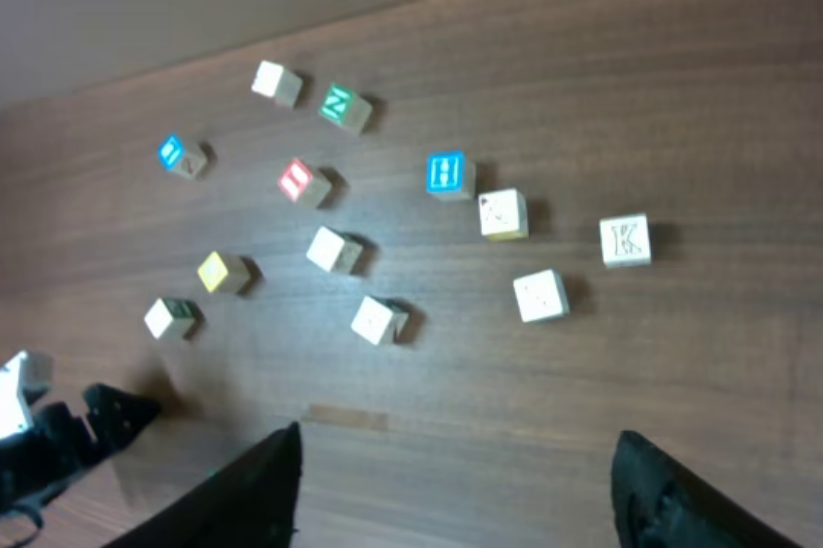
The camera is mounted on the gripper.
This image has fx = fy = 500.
Relative to the gripper, the small wooden cube at (503, 218) is on the right.
The yellow cube at (226, 276) lies ahead of the gripper tips, along the gripper axis, by thirty-five centimetres.
Along the camera's viewing axis, the small wooden cube at (503, 218) is thirty-six centimetres out.
The off-center distance of the yellow cube at (226, 276) from the gripper centerline is twenty-two centimetres to the left.
